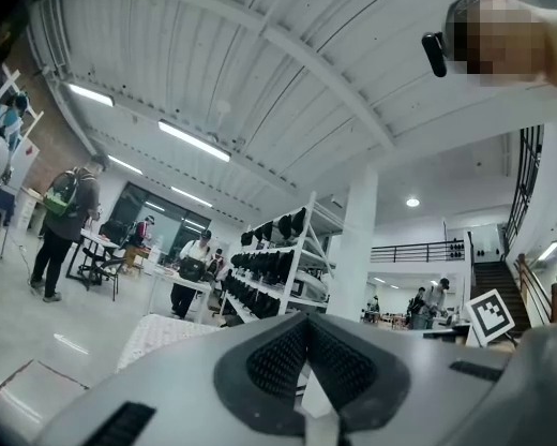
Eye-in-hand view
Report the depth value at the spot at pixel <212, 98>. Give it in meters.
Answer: 1.83 m.
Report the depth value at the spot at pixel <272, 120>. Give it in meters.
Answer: 1.97 m.
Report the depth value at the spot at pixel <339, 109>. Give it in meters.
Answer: 1.52 m.
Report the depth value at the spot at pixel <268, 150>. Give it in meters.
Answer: 2.53 m.
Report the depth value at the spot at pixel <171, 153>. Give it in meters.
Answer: 3.34 m.
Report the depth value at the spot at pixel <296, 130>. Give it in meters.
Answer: 1.99 m.
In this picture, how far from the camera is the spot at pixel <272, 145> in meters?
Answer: 2.40 m.
